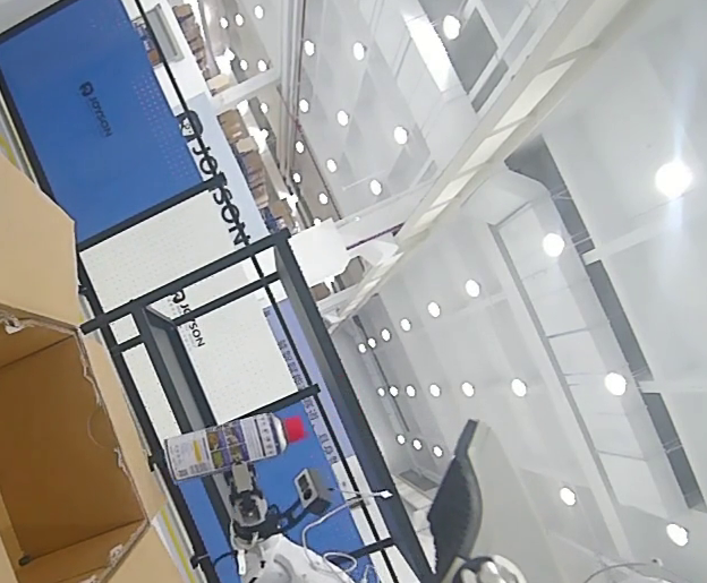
Euclidean distance the surface at column 127, row 256 to the surface at column 26, row 85 = 131cm
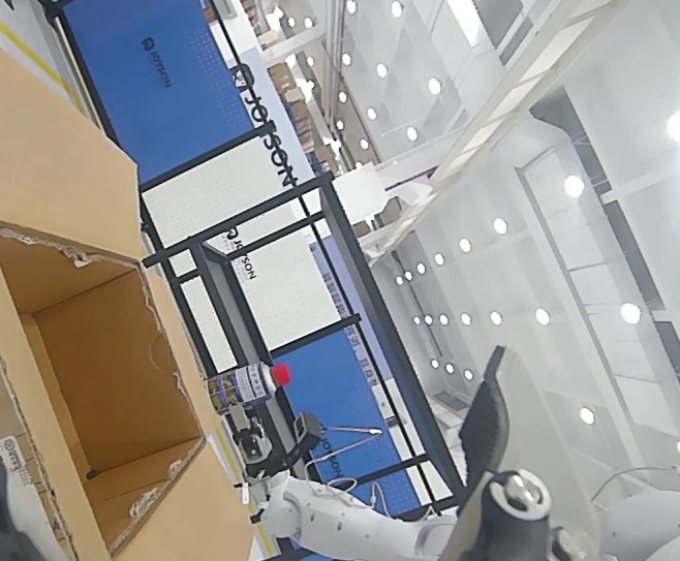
Euclidean distance the surface at column 236, row 97 to the surface at column 24, row 234 = 333cm
